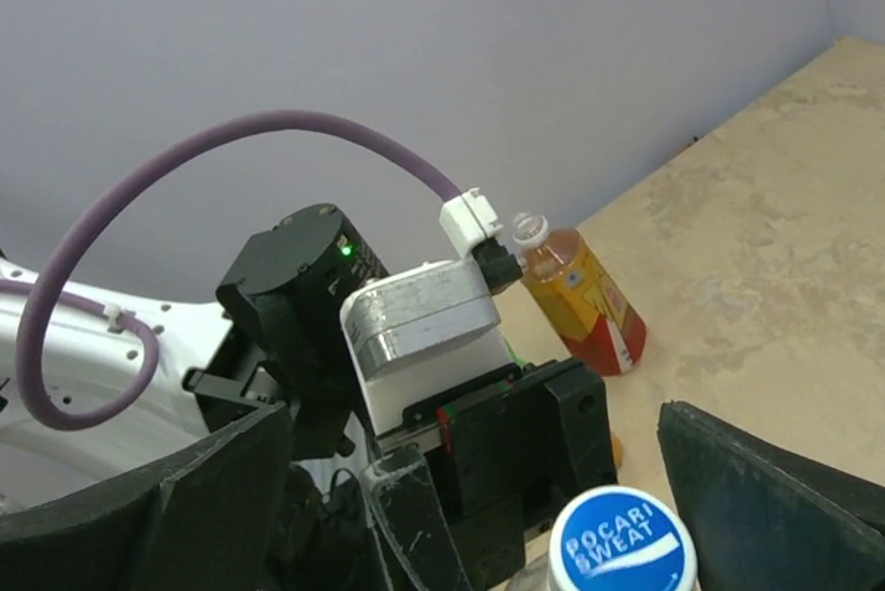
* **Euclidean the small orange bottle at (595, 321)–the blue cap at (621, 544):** 43.1 centimeters.
